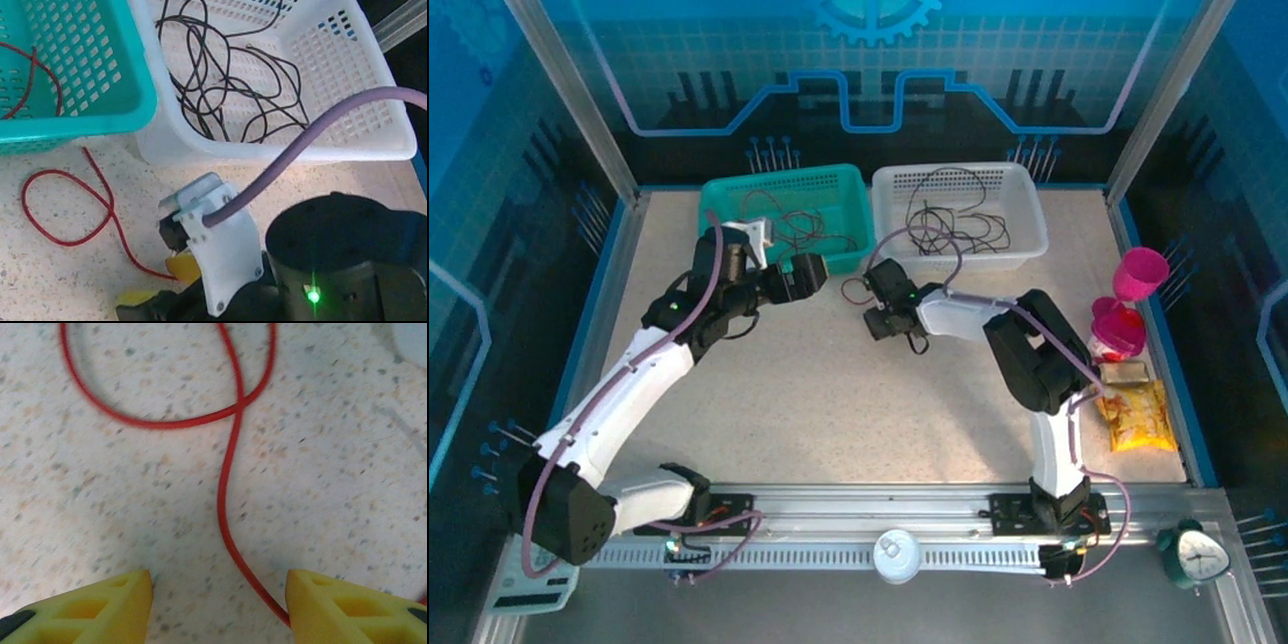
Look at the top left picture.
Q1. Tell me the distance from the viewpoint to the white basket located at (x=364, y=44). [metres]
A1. Looks like 0.585 metres.

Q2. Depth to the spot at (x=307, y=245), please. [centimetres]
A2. The spot at (x=307, y=245) sits about 20.5 centimetres away.

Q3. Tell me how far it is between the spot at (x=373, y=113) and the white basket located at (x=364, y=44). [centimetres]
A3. I'd say 8.6 centimetres.

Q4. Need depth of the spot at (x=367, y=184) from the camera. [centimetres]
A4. I'd estimate 64.9 centimetres.

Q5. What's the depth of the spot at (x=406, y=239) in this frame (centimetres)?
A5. About 19.5 centimetres.

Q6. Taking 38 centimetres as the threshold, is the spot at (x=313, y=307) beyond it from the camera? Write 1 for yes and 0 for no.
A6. 0

